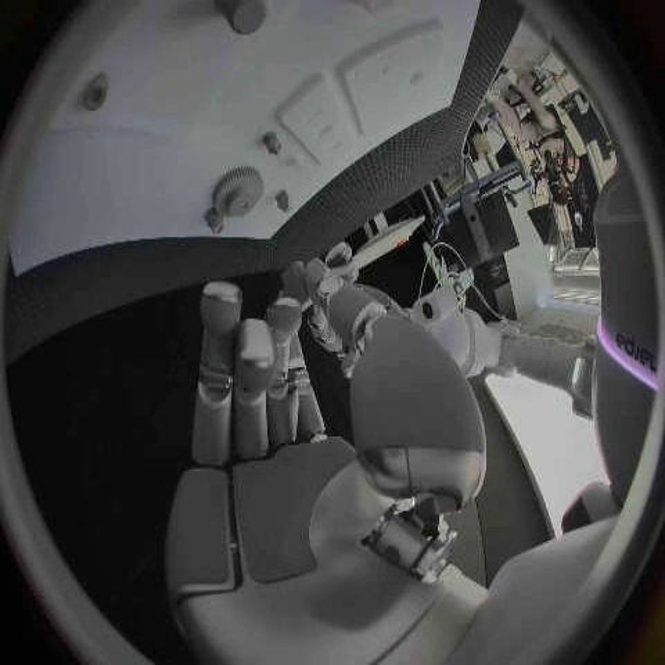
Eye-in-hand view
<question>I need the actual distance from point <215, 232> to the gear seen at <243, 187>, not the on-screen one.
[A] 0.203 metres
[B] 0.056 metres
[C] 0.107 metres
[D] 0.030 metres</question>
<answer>B</answer>
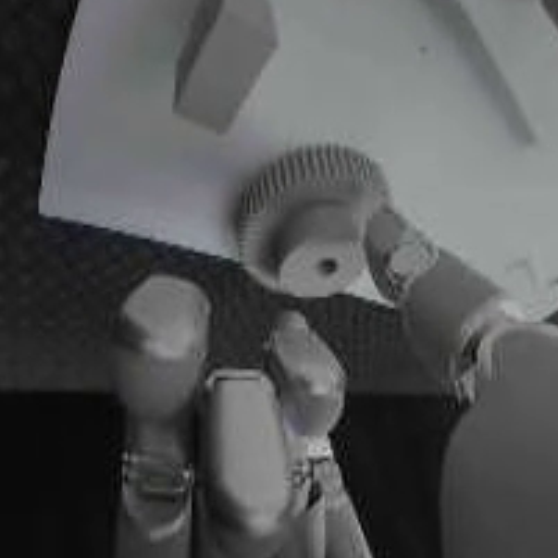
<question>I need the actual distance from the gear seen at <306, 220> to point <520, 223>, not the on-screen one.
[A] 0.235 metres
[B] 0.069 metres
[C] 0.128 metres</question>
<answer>C</answer>
